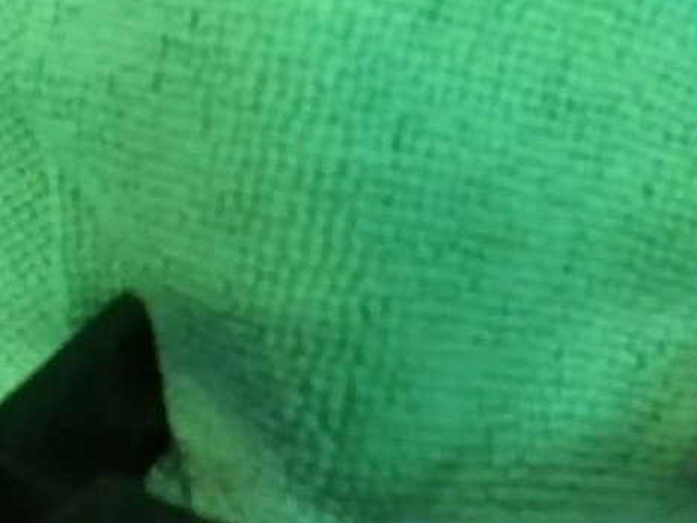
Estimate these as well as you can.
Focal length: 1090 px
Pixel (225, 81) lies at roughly 13.2 cm from the camera.
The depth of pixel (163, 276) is 13.9 cm.
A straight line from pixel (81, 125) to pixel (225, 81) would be 2.0 cm long.
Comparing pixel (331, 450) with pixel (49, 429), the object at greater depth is pixel (331, 450).
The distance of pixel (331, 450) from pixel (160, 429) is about 2.2 cm.
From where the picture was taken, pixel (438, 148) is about 13.6 cm away.
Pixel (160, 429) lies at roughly 14.2 cm from the camera.
